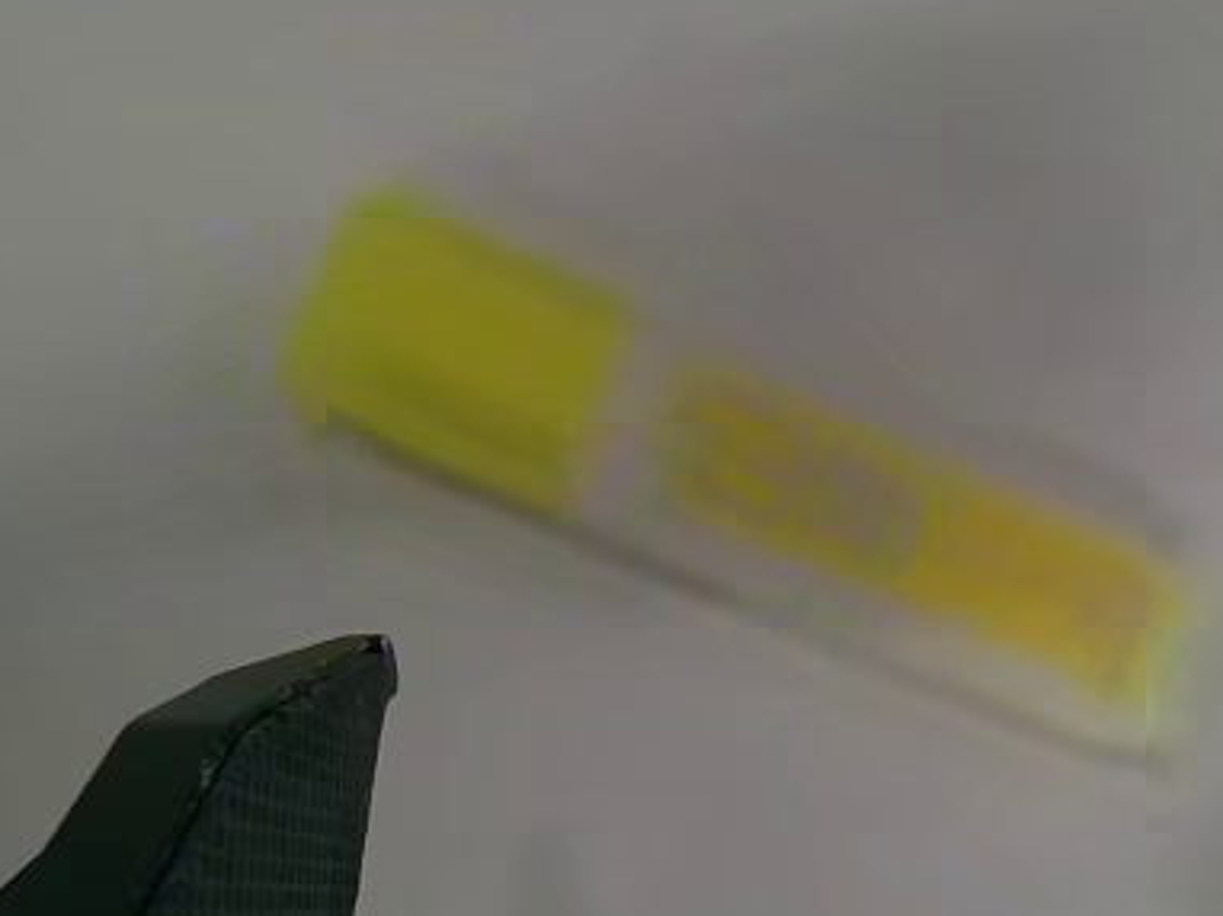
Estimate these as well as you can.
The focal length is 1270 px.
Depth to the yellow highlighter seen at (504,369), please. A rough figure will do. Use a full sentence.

Looking through the camera, the yellow highlighter seen at (504,369) is about 15 centimetres away.

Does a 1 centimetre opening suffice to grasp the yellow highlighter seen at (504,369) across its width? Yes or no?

No

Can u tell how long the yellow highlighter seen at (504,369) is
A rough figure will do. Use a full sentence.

Based on the photo, the length of the yellow highlighter seen at (504,369) is estimated at 12 centimetres.

